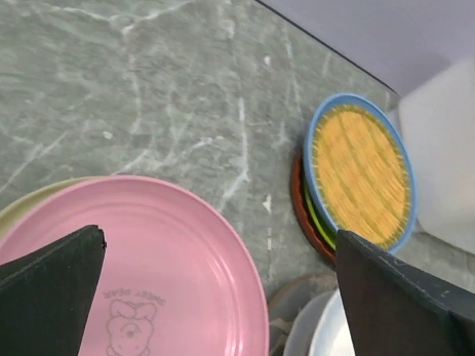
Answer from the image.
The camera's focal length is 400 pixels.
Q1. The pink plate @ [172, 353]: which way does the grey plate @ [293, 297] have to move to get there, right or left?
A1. Left.

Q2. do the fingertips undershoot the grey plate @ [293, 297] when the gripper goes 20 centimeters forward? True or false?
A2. False.

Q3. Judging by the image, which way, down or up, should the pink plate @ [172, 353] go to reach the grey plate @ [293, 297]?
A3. Up.

